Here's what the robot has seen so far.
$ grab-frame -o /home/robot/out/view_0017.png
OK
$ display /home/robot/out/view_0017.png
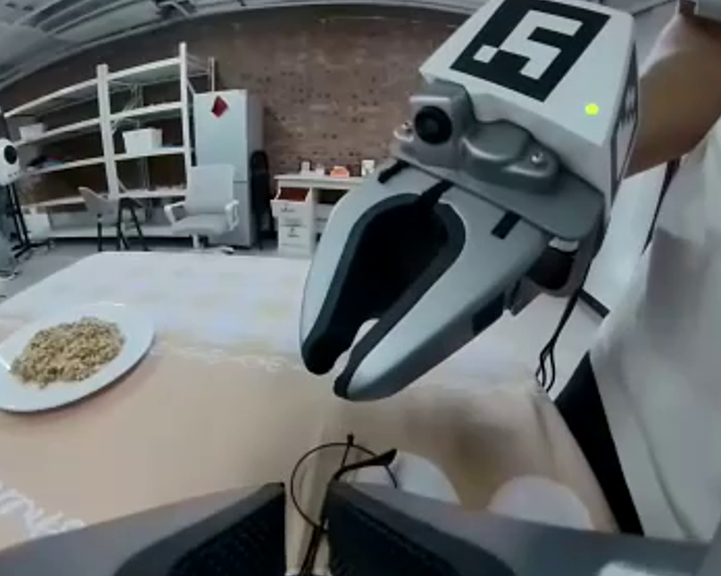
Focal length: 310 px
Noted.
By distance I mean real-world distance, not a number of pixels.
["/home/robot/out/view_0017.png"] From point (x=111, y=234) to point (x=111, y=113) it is 4.6 ft.
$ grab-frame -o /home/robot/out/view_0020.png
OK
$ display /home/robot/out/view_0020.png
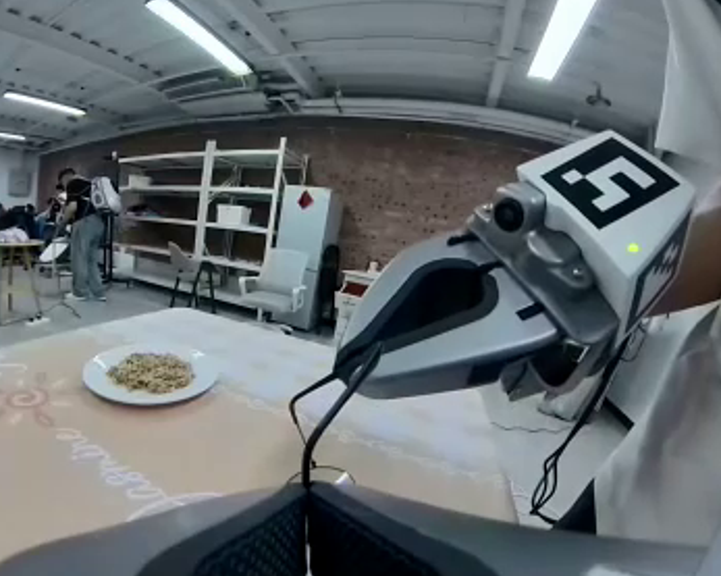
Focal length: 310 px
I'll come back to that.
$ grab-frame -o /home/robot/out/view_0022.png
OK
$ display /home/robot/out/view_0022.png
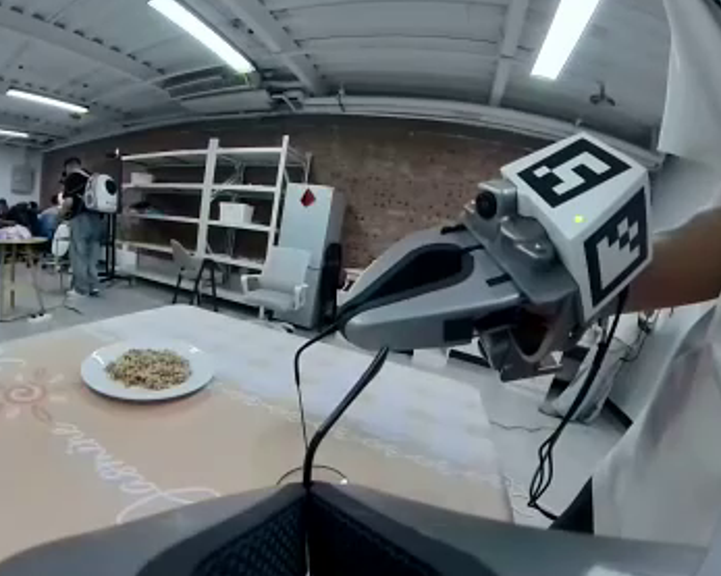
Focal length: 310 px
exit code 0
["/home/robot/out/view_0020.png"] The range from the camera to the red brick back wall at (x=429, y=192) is 11.8 ft.
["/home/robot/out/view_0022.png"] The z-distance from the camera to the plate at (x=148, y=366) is 0.9 ft.
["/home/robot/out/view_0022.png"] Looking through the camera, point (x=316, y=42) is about 9.1 ft away.
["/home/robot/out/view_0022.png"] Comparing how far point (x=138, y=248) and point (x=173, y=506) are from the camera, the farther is point (x=138, y=248).
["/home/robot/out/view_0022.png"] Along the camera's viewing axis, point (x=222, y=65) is 10.1 ft out.
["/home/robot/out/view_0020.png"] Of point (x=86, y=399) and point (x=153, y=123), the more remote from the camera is point (x=153, y=123).
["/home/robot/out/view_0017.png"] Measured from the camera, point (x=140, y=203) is 9.6 ft away.
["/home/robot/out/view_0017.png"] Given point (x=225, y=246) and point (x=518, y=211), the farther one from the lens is point (x=225, y=246).
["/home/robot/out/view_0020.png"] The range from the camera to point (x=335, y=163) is 12.4 ft.
